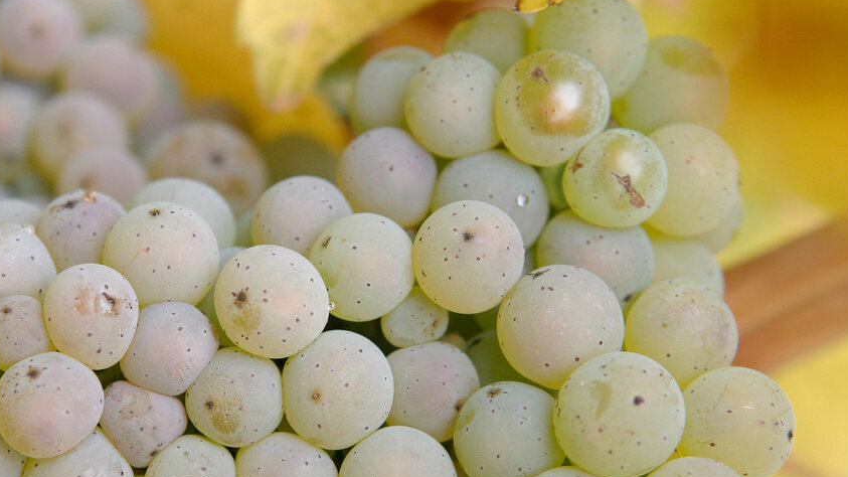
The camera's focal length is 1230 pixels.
What's the range from the camera to the point at (418, 319)? Round it. Spell it out.
sixteen centimetres
So how far is the point at (418, 319) from the point at (675, 356)? Round it. Spell it out.
three centimetres
please estimate depth for the green grape at (620, 415)
Round it. Spell it out.
fourteen centimetres
